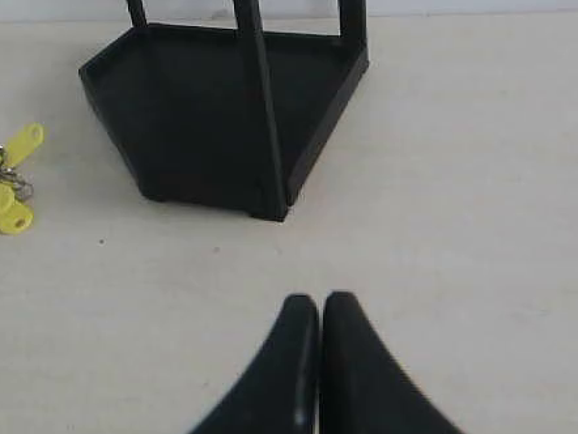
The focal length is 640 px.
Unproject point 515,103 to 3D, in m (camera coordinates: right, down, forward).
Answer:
(0.178, -0.089, 0.494)

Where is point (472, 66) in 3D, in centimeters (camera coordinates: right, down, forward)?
(16.1, -13.2, 55.1)

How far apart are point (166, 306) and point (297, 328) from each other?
0.930 feet

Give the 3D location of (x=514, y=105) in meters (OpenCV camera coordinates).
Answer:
(0.177, -0.088, 0.495)

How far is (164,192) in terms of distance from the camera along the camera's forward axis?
443mm

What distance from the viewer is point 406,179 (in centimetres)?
43.7

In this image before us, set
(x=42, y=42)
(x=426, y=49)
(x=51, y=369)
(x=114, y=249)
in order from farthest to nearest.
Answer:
(x=42, y=42) → (x=426, y=49) → (x=114, y=249) → (x=51, y=369)

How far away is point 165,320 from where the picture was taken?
36.6 cm

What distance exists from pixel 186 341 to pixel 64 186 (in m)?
0.187

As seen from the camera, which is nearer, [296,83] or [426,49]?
[296,83]

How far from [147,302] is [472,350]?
0.595 feet

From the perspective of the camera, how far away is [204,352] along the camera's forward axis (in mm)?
345

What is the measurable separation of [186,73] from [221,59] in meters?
0.037

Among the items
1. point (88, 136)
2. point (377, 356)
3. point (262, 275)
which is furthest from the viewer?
point (88, 136)

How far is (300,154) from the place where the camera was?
0.436 m

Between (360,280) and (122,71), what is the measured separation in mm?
330

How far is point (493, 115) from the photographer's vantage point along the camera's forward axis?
487mm

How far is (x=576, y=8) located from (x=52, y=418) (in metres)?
0.572

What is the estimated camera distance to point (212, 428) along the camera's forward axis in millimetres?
76

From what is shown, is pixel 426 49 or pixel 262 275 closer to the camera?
pixel 262 275

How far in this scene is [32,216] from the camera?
0.452 m

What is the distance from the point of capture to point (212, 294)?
0.377m

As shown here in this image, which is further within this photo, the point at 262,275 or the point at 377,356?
the point at 262,275
